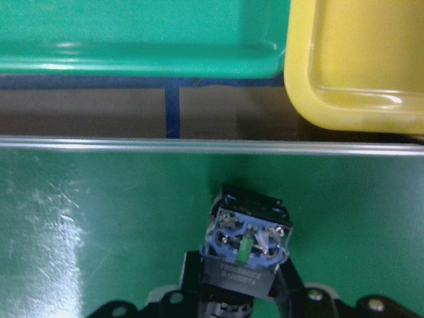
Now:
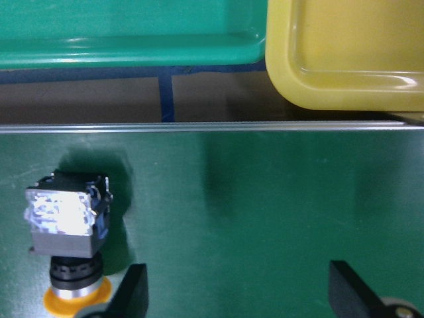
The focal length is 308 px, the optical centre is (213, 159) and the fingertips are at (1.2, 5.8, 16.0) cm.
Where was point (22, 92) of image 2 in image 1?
[14, 100]
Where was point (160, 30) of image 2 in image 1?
[169, 39]
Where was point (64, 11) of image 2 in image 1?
[65, 13]
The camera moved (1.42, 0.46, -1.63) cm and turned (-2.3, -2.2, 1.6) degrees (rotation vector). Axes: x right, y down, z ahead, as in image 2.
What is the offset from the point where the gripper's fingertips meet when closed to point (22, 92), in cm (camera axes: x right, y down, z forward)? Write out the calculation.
Match in image 1: (14, 100)
Lens distortion: small
Corrected for the turn = (14, 100) rotated by (2.3, 2.2, -1.6) degrees = (27, 94)
Disparity in x = 27 − 22 = 5 px, too small to triangulate
Depth by eye ≈ 23.7 cm
Right of the camera = (x − centre x) × depth / focal length = (22 − 213) × 23.7 / 308 = -14.7 cm
Down from the camera = (y − centre y) × depth / focal length = (92 − 159) × 23.7 / 308 = -5.2 cm
Offset = (right, down, depth) − fingertips = (-14.7, -5.2, 23.7) − (1.2, 5.8, 16.0) = (-15.9, -11.0, 7.7) cm
Would the fingertips close on that exact spot? no
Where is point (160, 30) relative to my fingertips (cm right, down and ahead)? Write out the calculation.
Match in image 1: (169, 39)
Lens distortion: small
Corrected for the turn = (169, 39) rotated by (2.3, 2.2, -1.6) degrees = (177, 26)
Disparity in x = 177 − 160 = 17 px
Pixels from centre = 177 − 213 = -36 px
Depth = (focal length × move right − pixels from centre × move ahead) / disparity = (308 × 1.42 − (-36) × (-1.63)) / 17 = (437.36 − 58.68) / 17 = 378.68 / 17 = 22.3 cm
Right of the camera = (x − centre x) × depth / focal length = (160 − 213) × 22.3 / 308 = -3.8 cm
Down from the camera = (y − centre y) × depth / focal length = (30 − 159) × 22.3 / 308 = -9.3 cm
Offset = (right, down, depth) − fingertips = (-3.8, -9.3, 22.3) − (1.2, 5.8, 16.0) = (-5.0, -15.1, 6.3) cm
Would the fingertips close on that exact spot? no
